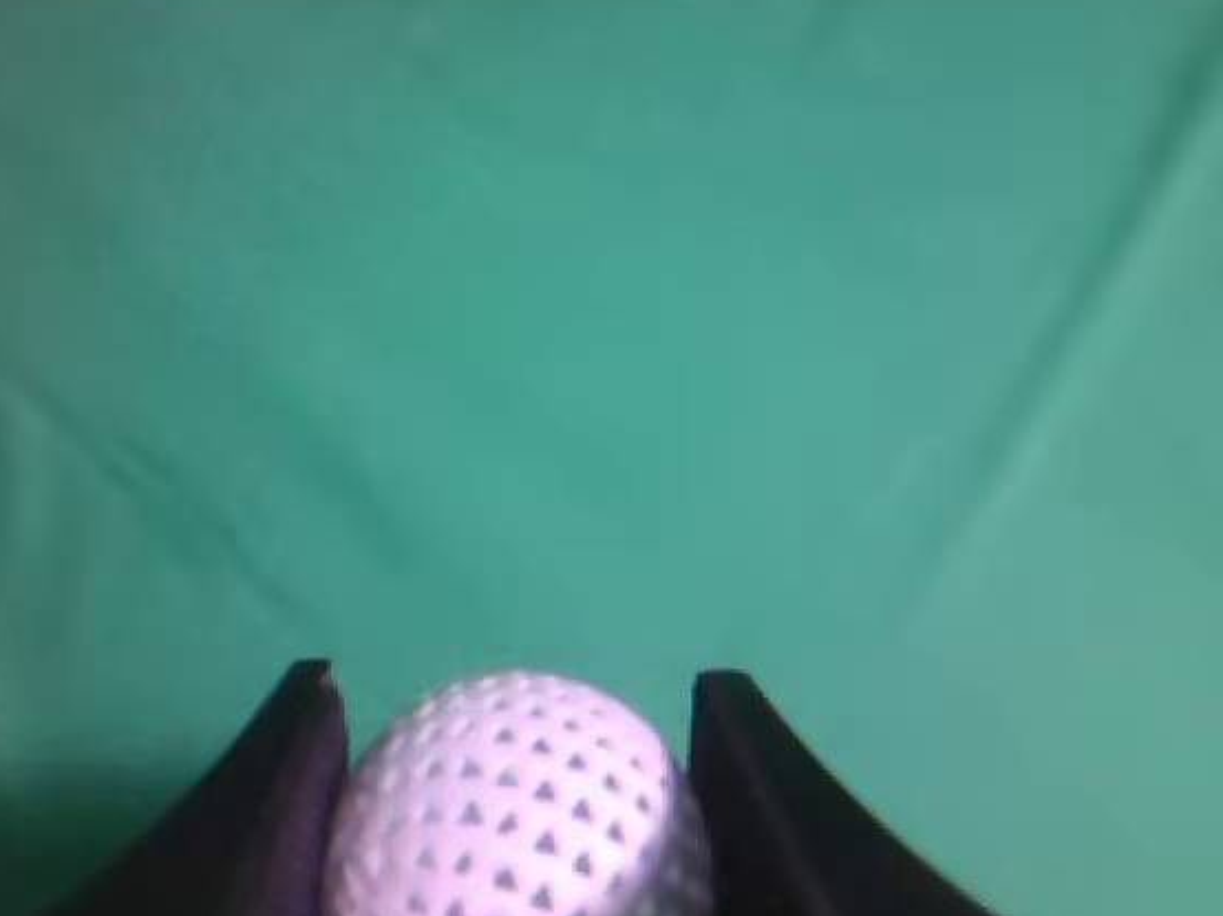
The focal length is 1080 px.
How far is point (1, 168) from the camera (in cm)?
39.0
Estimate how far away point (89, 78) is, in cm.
39.7
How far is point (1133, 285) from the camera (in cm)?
28.8
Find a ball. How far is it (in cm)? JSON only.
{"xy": [522, 853], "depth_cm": 8.9}
